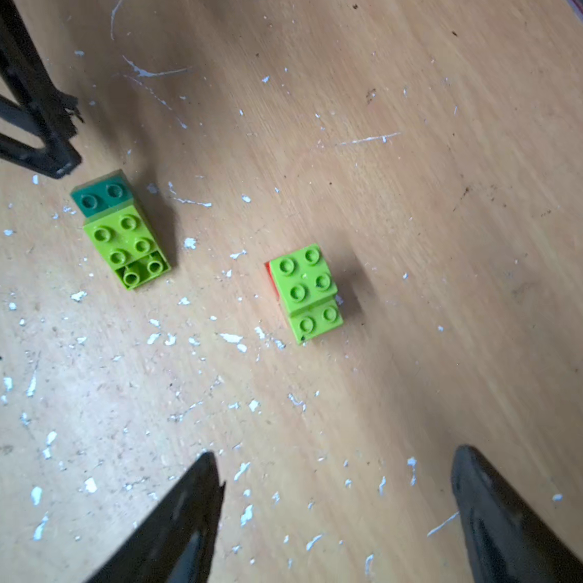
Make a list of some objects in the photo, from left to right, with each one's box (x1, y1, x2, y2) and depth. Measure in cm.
green toy brick: [83, 199, 170, 289]; 22.2 cm
green toy brick: [267, 244, 343, 342]; 20.3 cm

